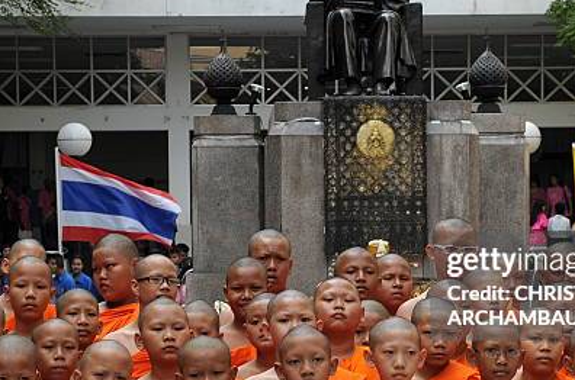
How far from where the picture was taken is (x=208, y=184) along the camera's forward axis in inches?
543

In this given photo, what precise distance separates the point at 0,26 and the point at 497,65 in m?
14.6

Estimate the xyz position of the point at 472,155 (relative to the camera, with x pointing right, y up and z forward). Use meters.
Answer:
(1.50, 0.28, 13.41)

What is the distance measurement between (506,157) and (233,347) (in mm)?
6150

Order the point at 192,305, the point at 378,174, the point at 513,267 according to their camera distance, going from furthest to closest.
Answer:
1. the point at 378,174
2. the point at 192,305
3. the point at 513,267

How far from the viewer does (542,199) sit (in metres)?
26.3

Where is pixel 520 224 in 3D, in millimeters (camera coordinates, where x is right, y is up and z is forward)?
(1953, -286, 13898)

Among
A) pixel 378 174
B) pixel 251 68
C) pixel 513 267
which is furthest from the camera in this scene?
pixel 251 68

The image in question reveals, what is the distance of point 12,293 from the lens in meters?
8.52

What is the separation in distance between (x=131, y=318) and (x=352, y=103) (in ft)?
15.9

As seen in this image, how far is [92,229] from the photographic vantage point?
1258 centimetres

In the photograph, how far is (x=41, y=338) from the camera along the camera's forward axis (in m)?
7.17

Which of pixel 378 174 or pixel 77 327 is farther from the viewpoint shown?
pixel 378 174

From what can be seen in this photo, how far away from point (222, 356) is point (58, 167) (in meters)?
6.04

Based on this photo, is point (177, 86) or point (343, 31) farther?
point (177, 86)

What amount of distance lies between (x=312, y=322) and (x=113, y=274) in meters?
2.09

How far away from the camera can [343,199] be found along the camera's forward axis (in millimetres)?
13321

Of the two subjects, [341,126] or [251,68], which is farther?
[251,68]

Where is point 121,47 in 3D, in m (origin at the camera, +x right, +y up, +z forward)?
(-2.79, 2.40, 28.03)

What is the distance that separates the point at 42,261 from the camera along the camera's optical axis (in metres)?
8.74

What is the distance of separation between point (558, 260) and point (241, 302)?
228 cm

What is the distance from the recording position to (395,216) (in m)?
13.3

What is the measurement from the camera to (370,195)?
13289mm
